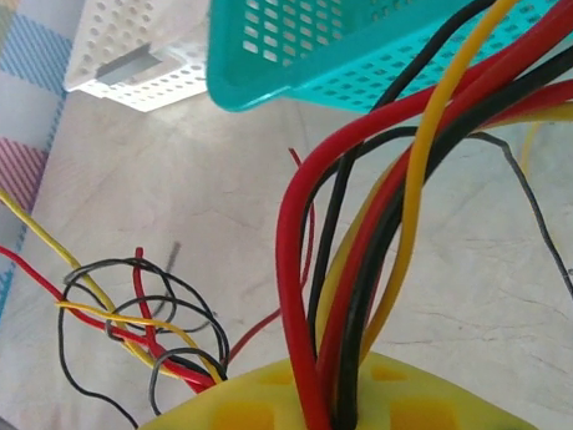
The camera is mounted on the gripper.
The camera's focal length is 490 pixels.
<question>How far from the camera would you say the point at (313, 107) is?
A. 358mm
B. 694mm
C. 1346mm</question>
<answer>A</answer>
<question>Which object lies further away from the lens, the point at (410, 396) or the point at (75, 365)?
A. the point at (410, 396)
B. the point at (75, 365)</question>
<answer>B</answer>
<question>Need depth of the point at (170, 8) from the camera.
A. 2192mm
B. 1089mm
C. 541mm</question>
<answer>C</answer>
<question>Please verify whether the lens is less than 280mm from the point at (543, 367).
A. Yes
B. No</question>
<answer>A</answer>
<question>what depth is the point at (432, 201) at
A. 274mm
B. 2063mm
C. 537mm
D. 1053mm</question>
<answer>A</answer>
<question>camera to the point at (317, 44) distance pls
A. 66mm
B. 315mm
C. 144mm</question>
<answer>B</answer>
<question>Estimate, in the real 3D scene, the distance from the point at (75, 365) to the point at (543, 367).
A. 731mm
B. 1260mm
C. 424mm
D. 246mm</question>
<answer>C</answer>
